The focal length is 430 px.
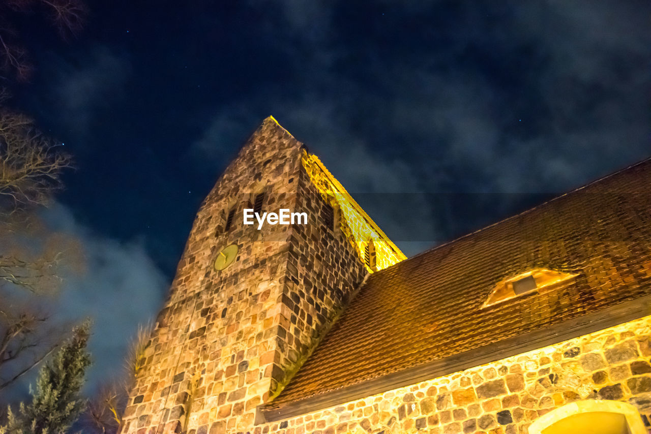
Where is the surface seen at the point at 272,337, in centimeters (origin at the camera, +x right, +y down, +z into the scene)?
(-97, 219, 779)

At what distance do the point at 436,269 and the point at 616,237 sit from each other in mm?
3649

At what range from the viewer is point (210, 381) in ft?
26.2

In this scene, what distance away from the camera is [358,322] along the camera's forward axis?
348 inches

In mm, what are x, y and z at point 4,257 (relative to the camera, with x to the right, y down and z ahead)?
(-8469, 1081, 11328)

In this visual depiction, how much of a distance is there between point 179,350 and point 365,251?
19.2 ft

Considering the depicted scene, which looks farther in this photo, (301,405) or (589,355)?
(301,405)

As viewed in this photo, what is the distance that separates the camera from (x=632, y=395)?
4.18m

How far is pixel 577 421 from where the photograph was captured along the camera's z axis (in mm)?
4488

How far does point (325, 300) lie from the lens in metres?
9.62

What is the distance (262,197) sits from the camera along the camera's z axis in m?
11.3

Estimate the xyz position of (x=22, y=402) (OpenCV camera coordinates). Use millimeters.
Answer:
(-9930, 6068, 14039)

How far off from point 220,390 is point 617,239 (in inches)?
277

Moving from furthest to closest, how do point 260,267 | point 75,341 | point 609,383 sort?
point 75,341 > point 260,267 > point 609,383

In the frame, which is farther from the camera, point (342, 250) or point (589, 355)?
point (342, 250)

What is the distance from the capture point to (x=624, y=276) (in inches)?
211

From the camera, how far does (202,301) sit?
388 inches

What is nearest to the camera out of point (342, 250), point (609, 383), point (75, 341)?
point (609, 383)

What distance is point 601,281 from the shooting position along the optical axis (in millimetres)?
5547

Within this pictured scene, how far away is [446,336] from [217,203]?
8119 millimetres

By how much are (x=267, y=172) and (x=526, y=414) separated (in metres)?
8.84

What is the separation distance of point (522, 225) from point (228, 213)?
7.38 metres

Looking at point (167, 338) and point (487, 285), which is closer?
point (487, 285)
